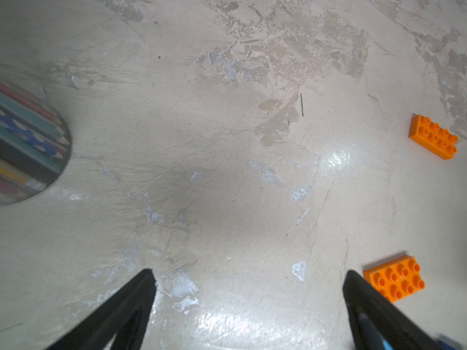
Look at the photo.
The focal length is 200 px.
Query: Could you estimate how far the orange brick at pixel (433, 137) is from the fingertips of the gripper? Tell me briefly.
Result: 0.30m, roughly.
